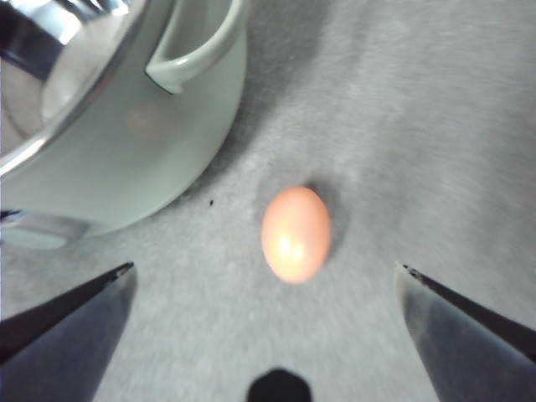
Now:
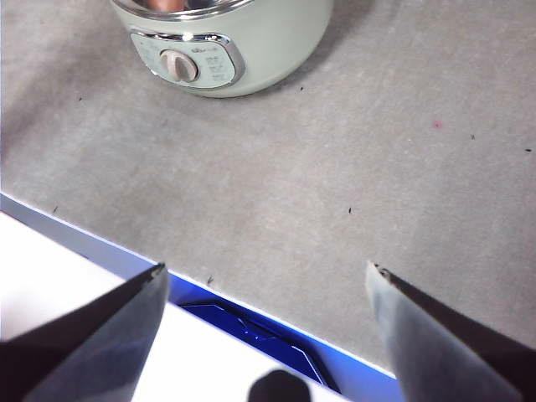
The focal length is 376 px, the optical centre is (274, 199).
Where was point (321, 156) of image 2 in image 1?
[243, 334]
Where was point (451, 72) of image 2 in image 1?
[458, 178]
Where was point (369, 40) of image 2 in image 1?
[317, 111]
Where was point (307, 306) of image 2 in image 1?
out of view
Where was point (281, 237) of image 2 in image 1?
out of view
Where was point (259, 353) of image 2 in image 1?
out of view
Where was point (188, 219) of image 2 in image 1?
out of view
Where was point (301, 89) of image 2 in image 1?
[211, 203]
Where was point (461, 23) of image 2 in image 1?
[475, 75]
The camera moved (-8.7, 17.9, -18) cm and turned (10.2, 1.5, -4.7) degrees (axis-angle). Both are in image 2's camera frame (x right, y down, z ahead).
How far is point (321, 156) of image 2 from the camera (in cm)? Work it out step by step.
Same point in image 1: (243, 334)
Lens distortion: small
Corrected for the turn = (243, 334) rotated by (-10.2, -1.5, 4.7) degrees = (215, 412)
Disparity in y = 412 - 156 = 256 px
Pixels from centre = 412 - 199 = 213 px
Depth = (focal length · move down - pixels from centre · move ahead) / disparity = (376 · 17.9 - 213 · (-18)) / 256 = (6730.4 - (-3834)) / 256 = 10564.4 / 256 = 41.3 cm
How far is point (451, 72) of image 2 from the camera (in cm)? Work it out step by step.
Same point in image 1: (458, 178)
Lens distortion: small
Corrected for the turn = (458, 178) rotated by (-10.2, -1.5, 4.7) degrees = (446, 260)
Disparity in y = 260 - 72 = 188 px
Pixels from centre = 260 - 199 = 61 px
Depth = (focal length · move down - pixels from centre · move ahead) / disparity = (376 · 17.9 - 61 · (-18)) / 188 = (6730.4 - (-1098)) / 188 = 7828.4 / 188 = 41.6 cm
